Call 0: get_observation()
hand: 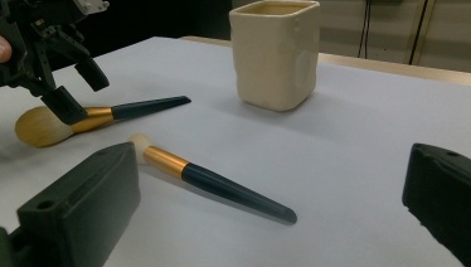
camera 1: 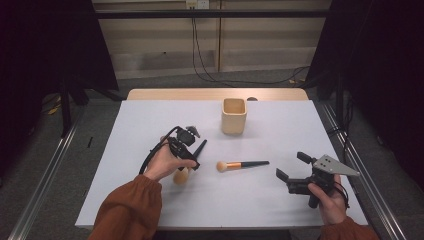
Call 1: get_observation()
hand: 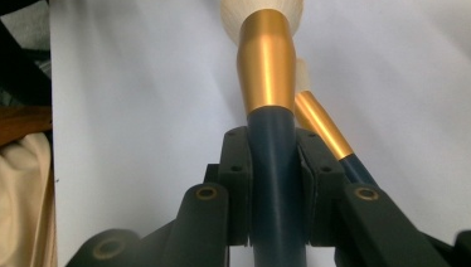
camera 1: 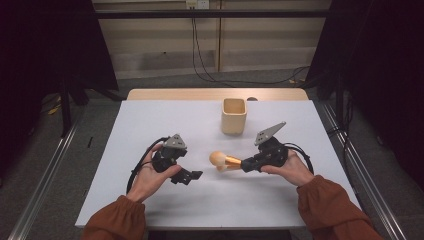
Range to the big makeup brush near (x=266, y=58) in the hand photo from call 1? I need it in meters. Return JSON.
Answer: {"answer_m": 0.090}
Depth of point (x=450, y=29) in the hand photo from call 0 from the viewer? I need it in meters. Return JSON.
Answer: {"answer_m": 1.138}
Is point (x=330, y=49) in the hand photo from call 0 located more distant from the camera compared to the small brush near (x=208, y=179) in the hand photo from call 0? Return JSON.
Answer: {"answer": true}
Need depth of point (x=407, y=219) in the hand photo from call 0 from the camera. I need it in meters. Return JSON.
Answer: {"answer_m": 0.183}
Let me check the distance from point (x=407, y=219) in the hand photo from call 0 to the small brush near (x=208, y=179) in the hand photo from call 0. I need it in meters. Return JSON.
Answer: {"answer_m": 0.147}
